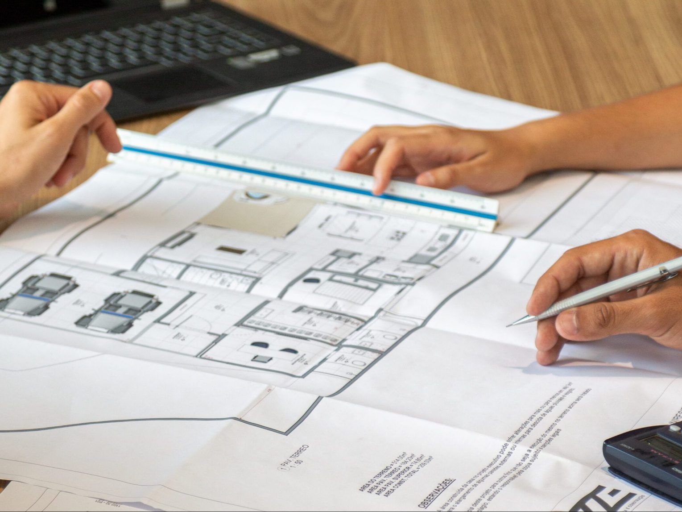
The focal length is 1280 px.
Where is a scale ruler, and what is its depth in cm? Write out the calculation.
Pixel: (312, 181)
Endpoints: (124, 147), (494, 215)
Size in pixels = √((494 − 124)² + (215 − 147)²) = 376 px
True size ≈ 31.1 cm
Distance = focal length × true size / size in pixels = 1280 × 31.1 / 376 = 105.9 cm
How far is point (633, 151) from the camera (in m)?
1.09
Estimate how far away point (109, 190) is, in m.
1.06
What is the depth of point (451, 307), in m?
0.90
